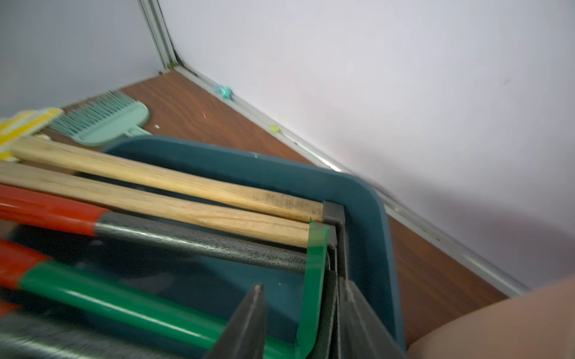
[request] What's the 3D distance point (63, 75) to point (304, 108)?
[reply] 49 cm.
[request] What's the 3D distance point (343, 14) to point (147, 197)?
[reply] 30 cm.
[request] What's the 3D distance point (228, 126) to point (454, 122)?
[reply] 37 cm.
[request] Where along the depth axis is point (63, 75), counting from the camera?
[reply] 40 cm.
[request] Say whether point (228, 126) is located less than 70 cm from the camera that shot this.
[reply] Yes.
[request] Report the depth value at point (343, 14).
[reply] 24 cm.
